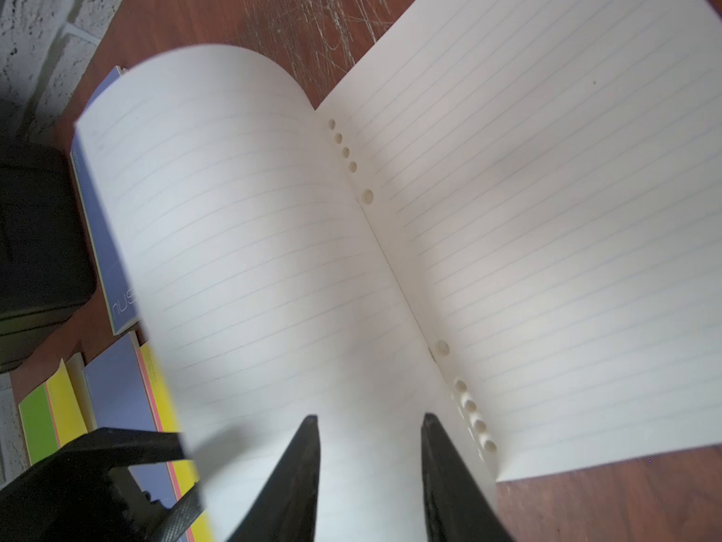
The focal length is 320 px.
Would pulling the page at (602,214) to the right bring it closer to the centre of the photo?
no
If this image were projected onto a see-through screen, is the notebook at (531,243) on the left or right for viewers on the projector's side?
right
From the wrist camera's view, if the gripper slides right, is it moving toward or away from the page?
toward
